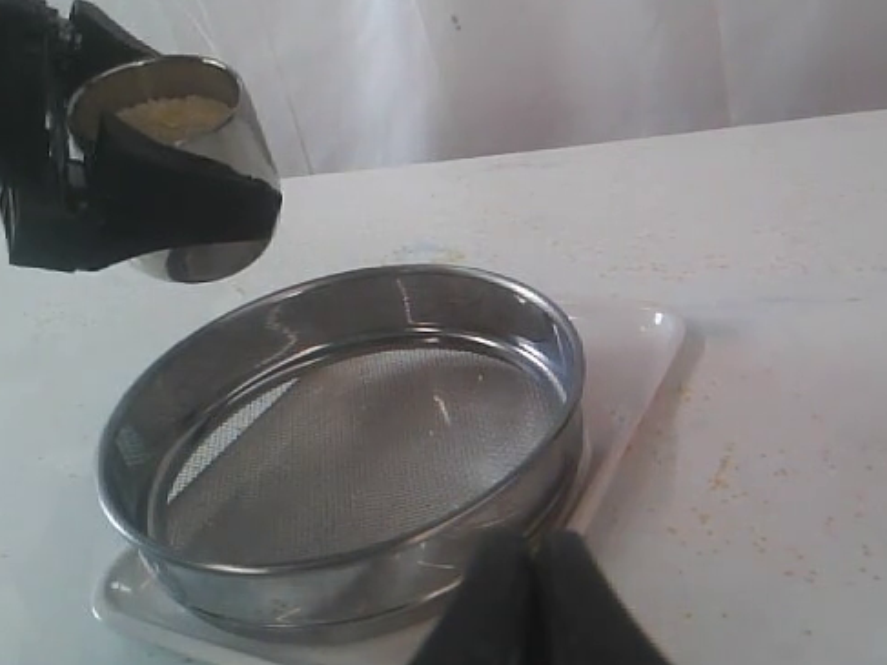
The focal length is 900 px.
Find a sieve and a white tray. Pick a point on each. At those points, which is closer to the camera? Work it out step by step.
Sieve: at (310, 467), depth: about 42.4 cm
White tray: at (631, 339), depth: about 46.8 cm
Comparison: 42.4 < 46.8
Closer: sieve
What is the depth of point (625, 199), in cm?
61.8
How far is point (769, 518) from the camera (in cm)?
35.0
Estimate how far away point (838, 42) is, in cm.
70.2
